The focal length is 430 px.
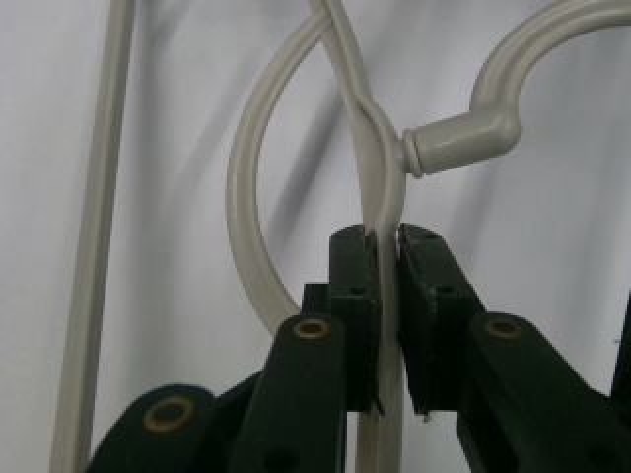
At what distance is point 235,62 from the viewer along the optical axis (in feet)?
0.628

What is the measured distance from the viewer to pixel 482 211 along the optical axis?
0.170 meters

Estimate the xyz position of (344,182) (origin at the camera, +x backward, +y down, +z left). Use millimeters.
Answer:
(-175, -22, -12)

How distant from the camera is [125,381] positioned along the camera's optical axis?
6.24 inches

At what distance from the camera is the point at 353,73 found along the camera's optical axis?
0.101 m

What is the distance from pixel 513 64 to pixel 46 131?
0.183 metres

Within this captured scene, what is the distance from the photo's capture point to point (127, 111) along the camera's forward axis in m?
0.187

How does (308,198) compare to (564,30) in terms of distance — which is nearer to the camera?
(564,30)

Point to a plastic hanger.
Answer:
(385,168)

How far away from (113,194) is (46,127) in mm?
44

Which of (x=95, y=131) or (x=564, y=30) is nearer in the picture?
(x=564, y=30)

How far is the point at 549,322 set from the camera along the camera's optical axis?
0.159 metres

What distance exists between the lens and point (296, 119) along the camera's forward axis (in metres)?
0.183

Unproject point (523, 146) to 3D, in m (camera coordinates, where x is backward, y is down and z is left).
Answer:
(-0.177, -0.038, -0.089)

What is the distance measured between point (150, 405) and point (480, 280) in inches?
5.36

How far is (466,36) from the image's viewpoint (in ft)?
0.629

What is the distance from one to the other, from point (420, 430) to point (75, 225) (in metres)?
0.153
